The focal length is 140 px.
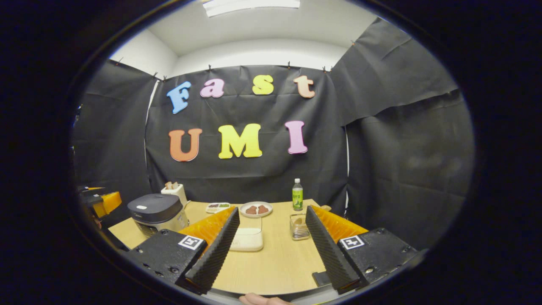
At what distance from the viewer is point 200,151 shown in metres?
0.999

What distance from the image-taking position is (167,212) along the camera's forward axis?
1.026ft

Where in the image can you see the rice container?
(249, 239)

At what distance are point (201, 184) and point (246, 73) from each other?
3.889 ft

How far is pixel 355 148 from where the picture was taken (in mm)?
931

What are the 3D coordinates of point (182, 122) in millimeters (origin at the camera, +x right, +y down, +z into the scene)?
(-760, -321, 968)

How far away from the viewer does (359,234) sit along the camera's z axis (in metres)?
0.064

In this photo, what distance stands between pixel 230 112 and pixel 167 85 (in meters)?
0.840

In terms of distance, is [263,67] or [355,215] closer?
[355,215]

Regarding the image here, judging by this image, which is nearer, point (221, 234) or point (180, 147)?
point (221, 234)

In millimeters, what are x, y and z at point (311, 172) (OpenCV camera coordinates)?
(335, 167, 1086)

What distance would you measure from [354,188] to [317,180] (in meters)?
0.333

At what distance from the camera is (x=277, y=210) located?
74.3cm

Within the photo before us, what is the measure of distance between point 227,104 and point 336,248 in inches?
47.21

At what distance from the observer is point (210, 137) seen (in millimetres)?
1028

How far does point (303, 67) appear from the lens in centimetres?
111.9

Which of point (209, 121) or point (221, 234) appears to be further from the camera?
point (209, 121)

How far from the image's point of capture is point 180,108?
0.960m
